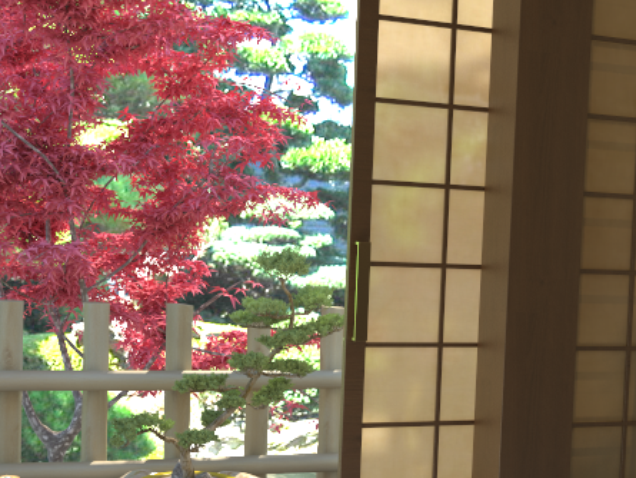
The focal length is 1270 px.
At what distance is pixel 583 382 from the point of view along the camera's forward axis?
4039mm

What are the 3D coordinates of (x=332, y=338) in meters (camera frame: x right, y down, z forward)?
(0.08, 0.52, 6.61)

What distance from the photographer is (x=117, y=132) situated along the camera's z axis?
390 inches

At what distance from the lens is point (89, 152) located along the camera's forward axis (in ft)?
20.8

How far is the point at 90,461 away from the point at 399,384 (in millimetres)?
2660

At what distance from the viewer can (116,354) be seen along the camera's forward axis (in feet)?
32.6

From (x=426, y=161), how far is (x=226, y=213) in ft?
10.2

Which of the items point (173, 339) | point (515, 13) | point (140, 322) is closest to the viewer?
point (515, 13)

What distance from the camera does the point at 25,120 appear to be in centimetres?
667

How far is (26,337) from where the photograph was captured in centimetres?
970

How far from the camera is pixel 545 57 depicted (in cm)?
386

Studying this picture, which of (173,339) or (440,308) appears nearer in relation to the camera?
(440,308)

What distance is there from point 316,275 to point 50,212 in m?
3.92

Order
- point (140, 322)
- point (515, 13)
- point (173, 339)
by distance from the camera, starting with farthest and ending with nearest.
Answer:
point (140, 322) > point (173, 339) > point (515, 13)

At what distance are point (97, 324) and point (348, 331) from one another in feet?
8.58

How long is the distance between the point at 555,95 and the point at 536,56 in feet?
0.43

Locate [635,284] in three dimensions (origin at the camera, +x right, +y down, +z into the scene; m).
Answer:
(1.04, 0.15, 4.09)

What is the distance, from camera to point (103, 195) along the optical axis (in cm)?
706

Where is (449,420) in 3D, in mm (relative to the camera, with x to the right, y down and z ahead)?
(417, 576, 4003)

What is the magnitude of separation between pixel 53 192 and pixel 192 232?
94 centimetres

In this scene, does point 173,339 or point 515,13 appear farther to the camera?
point 173,339

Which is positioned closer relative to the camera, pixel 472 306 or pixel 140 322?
pixel 472 306

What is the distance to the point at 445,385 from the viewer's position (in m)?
4.00
